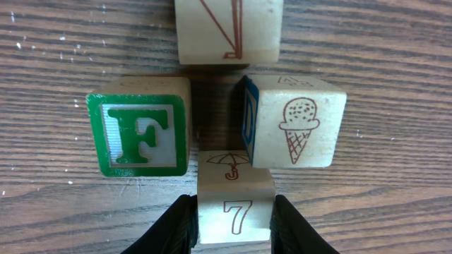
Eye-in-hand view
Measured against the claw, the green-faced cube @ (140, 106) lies left.
